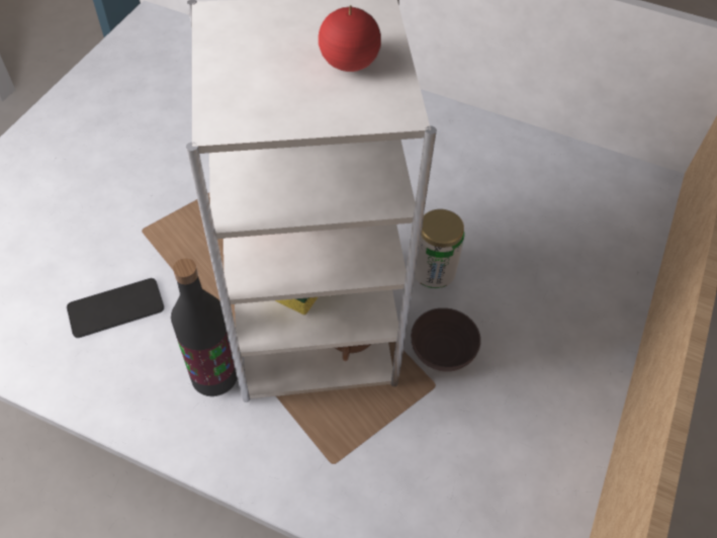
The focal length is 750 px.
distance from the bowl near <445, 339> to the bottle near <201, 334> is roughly 0.43 m
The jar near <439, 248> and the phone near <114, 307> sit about 0.56 m from each other.
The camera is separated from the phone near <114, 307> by 1.28 m.
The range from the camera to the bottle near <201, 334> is 1.05 m.
